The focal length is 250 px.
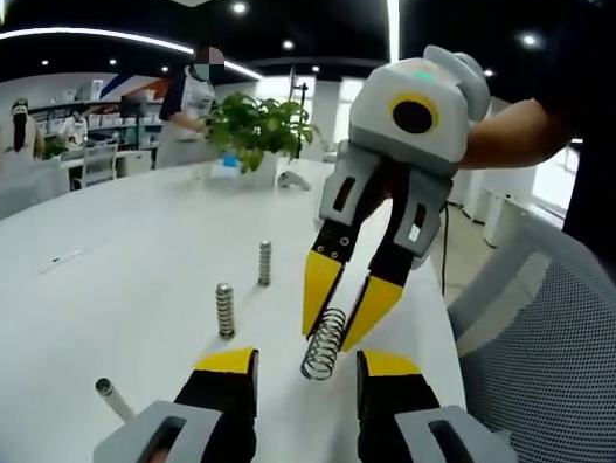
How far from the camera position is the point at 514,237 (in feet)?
0.732

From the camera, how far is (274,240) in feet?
1.411

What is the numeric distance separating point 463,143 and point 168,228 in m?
0.478

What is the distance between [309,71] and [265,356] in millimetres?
5484

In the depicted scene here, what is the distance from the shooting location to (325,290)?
133mm

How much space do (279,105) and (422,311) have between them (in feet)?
2.392

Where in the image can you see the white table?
[85,250]

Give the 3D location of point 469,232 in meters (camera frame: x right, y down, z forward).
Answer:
(2.466, -0.001, 3.215)

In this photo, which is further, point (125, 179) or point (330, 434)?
point (125, 179)

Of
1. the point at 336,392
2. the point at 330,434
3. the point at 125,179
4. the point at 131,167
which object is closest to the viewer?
the point at 330,434

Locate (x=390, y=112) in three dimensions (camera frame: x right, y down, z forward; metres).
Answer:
(0.046, -0.067, 0.122)

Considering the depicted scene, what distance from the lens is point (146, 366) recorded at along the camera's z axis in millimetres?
155

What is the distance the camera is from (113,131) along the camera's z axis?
10.574 feet

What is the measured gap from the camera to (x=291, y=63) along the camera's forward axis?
4.215 meters

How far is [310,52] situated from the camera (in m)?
3.784

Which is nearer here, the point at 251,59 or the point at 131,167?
the point at 131,167

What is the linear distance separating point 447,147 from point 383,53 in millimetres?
4703

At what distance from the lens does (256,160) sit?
0.741 m

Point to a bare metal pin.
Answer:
[109,395]
